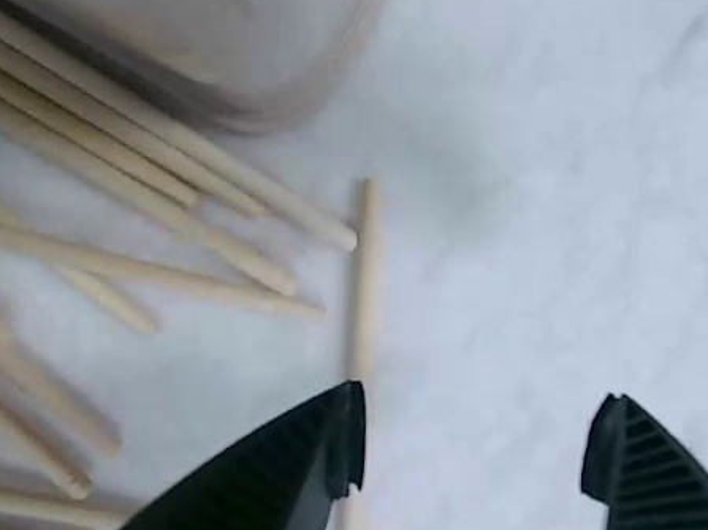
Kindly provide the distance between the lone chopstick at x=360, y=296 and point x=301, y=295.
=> 1.2 cm
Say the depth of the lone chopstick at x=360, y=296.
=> 15.0 cm
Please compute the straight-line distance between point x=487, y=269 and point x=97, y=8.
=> 8.8 cm
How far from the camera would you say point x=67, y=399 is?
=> 16.1 cm
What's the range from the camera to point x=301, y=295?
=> 15.0 cm
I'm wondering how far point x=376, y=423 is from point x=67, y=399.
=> 6.8 cm
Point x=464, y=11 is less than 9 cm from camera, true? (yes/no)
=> no
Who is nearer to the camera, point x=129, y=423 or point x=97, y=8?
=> point x=97, y=8
